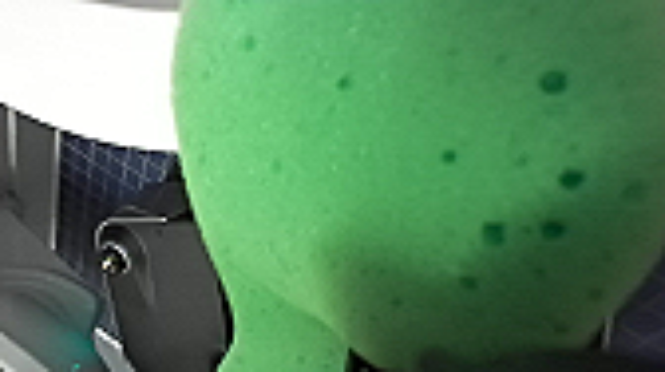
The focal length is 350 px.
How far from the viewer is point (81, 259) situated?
1070mm

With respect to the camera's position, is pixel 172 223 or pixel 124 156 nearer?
pixel 172 223

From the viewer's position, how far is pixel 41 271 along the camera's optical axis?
0.770 m

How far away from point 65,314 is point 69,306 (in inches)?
0.84

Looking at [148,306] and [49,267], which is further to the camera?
[49,267]

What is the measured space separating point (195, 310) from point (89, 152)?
608 mm

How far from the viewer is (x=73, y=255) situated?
107.8 centimetres

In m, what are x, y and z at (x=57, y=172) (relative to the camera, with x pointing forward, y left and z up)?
(0.940, 0.728, 0.047)

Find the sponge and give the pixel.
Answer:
(417, 168)

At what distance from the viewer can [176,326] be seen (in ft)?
1.757

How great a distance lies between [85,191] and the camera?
3.071ft

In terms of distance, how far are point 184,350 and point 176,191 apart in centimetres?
25.3

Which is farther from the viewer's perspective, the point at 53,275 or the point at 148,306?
the point at 53,275

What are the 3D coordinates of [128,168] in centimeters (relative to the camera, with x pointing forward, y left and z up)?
(85.3, 48.1, 5.2)

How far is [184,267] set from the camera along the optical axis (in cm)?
48.4

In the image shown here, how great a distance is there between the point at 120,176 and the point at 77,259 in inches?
16.41

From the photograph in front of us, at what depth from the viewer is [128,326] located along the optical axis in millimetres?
581

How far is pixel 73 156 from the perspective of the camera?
2.928ft
